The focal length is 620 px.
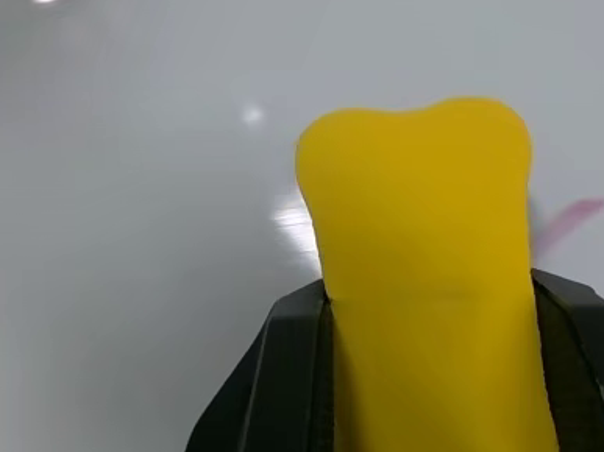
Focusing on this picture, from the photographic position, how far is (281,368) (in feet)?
0.23

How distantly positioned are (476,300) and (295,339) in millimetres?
25

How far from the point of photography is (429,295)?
0.08 m

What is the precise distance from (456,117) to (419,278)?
0.087ft

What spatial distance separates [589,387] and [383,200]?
0.122 ft

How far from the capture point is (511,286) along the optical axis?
3.17 inches

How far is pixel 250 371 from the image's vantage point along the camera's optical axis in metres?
0.07

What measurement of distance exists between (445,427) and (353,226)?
30 mm

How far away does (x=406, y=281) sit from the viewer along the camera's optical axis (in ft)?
0.27

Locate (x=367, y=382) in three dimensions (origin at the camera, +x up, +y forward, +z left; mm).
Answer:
(-21, 81, -9)

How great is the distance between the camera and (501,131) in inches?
3.57

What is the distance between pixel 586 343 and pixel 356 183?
0.126ft

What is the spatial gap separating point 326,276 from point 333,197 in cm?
1.2

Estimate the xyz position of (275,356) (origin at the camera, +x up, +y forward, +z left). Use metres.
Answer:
(-0.016, 0.074, 0.003)

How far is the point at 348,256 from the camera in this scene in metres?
0.09

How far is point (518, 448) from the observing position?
0.247 ft

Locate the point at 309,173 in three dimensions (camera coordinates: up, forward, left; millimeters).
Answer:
(8, 93, -1)

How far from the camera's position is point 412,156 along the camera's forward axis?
8.9 centimetres
